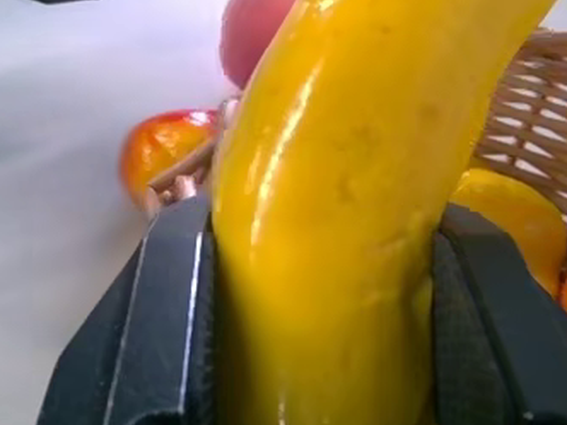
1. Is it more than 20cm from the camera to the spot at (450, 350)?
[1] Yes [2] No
2
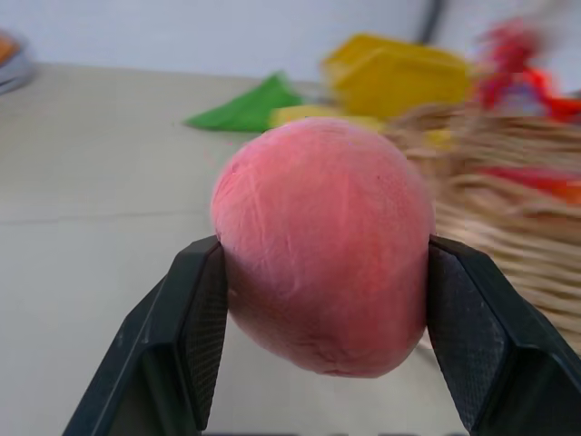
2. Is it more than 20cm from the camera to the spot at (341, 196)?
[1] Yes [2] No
2
